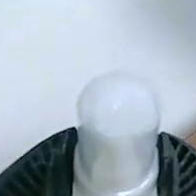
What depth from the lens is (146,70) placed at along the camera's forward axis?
0.456 m

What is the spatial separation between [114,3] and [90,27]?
56 millimetres

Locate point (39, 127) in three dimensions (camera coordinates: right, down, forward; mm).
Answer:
(-52, 26, 412)

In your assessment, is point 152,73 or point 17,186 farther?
point 152,73

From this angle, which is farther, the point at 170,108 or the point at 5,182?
the point at 170,108

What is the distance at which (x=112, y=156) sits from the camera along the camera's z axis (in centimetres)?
12.8

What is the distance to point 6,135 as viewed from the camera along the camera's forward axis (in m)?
0.407

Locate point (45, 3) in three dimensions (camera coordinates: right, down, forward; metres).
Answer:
(-0.064, -0.116, 0.561)

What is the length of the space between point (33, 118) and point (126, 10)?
194 mm

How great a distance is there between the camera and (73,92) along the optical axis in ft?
1.443

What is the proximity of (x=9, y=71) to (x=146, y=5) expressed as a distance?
0.185 meters

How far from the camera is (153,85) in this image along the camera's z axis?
0.438 metres

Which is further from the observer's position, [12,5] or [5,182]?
[12,5]

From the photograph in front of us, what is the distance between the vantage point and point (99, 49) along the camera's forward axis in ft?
1.597

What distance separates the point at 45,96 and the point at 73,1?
17.1 cm

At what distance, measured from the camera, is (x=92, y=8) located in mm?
547

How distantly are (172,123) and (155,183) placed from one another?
10.62 inches

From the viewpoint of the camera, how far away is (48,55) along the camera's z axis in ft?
1.593

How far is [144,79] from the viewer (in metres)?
0.445

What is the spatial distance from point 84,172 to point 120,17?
411 millimetres

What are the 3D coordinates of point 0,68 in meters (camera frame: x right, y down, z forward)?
(-0.100, -0.030, 0.476)
